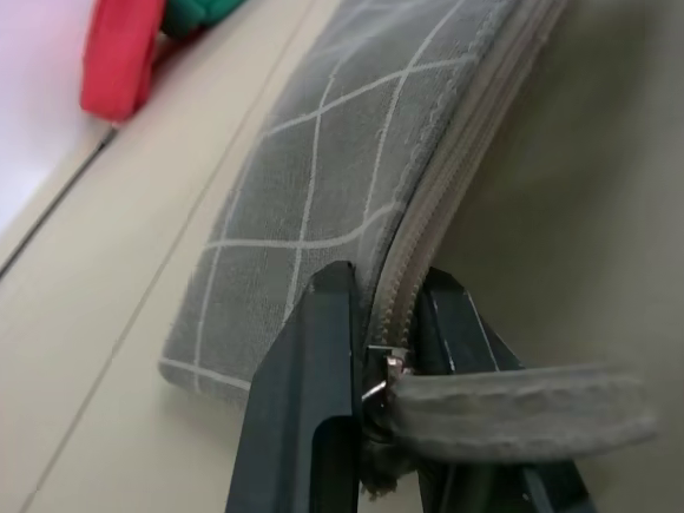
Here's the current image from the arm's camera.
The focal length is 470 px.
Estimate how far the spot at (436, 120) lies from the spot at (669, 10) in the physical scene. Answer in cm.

9 centimetres

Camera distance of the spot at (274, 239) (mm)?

132 millimetres

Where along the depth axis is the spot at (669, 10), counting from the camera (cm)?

12 centimetres

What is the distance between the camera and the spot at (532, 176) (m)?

0.11 metres

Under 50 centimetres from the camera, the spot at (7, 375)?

yes

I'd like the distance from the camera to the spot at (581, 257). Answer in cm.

9 centimetres

